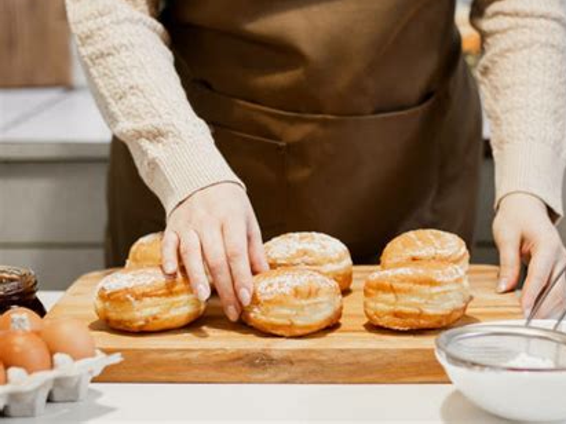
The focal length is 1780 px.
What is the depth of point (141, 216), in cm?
200.8
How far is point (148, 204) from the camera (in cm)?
199.3
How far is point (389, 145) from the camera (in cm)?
189.3
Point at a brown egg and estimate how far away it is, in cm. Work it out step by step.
Position in the image: (68, 337)
Opposite edges: (43, 326), (94, 350)
Size in the image = √((94 - 43)² + (350 - 326)²) = 56 px
True size ≈ 4.4 cm
Distance = focal length × true size / size in the image = 1780 × 4.4 / 56 = 139.9 cm
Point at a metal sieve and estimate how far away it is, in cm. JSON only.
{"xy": [521, 340], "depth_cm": 141.7}
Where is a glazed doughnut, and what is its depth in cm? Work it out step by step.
Position in the image: (146, 300)
Opposite edges: (95, 298), (204, 304)
Size in the image = √((204 - 95)² + (304 - 298)²) = 109 px
True size ≈ 9.3 cm
Distance = focal length × true size / size in the image = 1780 × 9.3 / 109 = 151.9 cm
